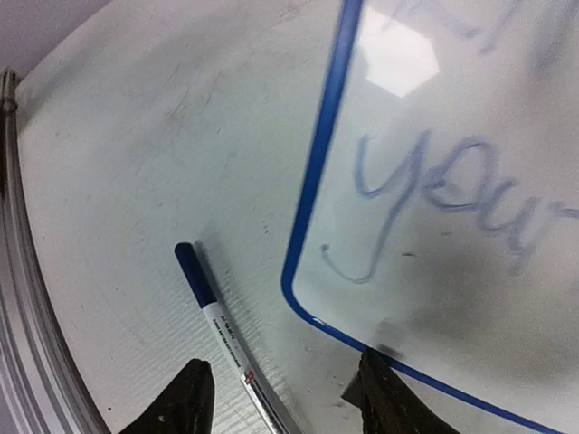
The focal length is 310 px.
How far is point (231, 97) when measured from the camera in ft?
0.782

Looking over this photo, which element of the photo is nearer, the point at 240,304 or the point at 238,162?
the point at 240,304

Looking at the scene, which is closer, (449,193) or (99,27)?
(449,193)

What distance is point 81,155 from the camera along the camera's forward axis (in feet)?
0.846

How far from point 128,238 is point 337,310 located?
16.3cm

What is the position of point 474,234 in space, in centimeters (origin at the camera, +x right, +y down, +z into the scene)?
(5.6, 0.5, 8.0)

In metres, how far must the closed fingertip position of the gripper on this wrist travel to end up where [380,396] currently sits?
0.031

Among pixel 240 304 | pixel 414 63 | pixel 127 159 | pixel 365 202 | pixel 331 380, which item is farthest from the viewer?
pixel 127 159

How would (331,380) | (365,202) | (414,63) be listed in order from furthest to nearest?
(331,380)
(365,202)
(414,63)

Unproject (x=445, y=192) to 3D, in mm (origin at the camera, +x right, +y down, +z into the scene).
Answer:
(46, -7, 79)

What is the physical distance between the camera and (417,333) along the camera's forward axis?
11.3 cm

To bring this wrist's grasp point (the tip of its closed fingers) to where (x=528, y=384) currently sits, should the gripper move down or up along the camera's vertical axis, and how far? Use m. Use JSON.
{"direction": "down", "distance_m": 0.021}

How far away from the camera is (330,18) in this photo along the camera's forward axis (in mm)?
252

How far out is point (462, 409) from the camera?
133 millimetres

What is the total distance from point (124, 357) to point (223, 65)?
0.824 feet

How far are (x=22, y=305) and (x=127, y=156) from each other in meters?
0.168

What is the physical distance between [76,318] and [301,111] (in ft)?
0.774

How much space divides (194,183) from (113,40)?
11.44 inches

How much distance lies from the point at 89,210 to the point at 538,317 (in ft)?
0.978

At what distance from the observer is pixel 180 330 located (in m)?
0.181

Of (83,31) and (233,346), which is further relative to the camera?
(83,31)

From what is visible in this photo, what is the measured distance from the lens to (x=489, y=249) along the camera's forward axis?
0.079 m

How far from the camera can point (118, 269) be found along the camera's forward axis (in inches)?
8.10

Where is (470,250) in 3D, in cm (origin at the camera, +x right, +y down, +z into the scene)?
(5.7, 1.0, 8.3)

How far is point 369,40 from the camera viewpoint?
69 mm

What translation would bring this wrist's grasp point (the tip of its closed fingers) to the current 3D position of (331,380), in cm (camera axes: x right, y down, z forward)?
(2.5, 3.9, 6.1)

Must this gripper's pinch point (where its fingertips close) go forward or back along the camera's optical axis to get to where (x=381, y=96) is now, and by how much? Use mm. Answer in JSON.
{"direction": "back", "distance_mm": 18}
